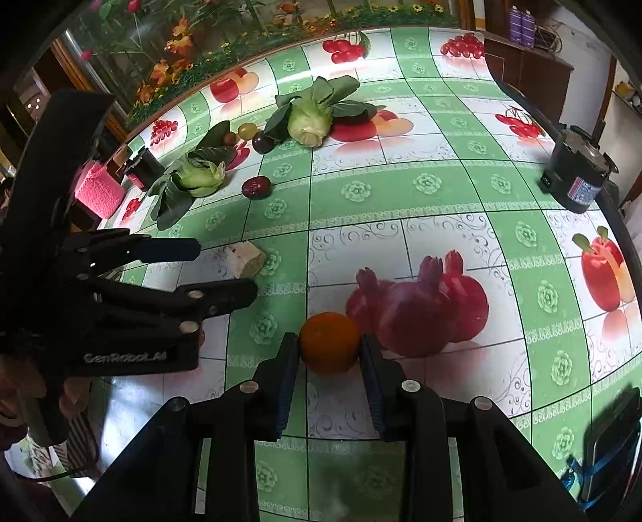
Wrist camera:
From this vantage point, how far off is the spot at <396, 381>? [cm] 8.0 centimeters.
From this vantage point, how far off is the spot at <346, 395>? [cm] 12.8 centimeters.
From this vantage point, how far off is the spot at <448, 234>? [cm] 15.3 centimeters.
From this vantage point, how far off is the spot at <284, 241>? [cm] 18.4 centimeters.
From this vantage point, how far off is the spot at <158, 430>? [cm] 4.8 centimeters.
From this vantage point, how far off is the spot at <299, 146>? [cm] 23.8 centimeters.
